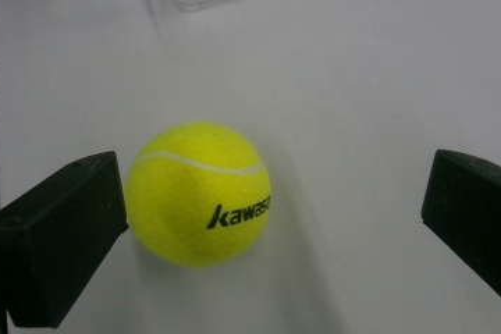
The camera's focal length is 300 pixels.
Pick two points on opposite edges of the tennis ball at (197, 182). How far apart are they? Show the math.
Actual size ≈ 6.0 cm
Edges: (197, 123), (197, 266)
Size in pixels = 266 - 123 = 143 px
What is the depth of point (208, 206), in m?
0.11
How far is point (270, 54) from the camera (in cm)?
22.1
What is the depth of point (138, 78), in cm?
21.2
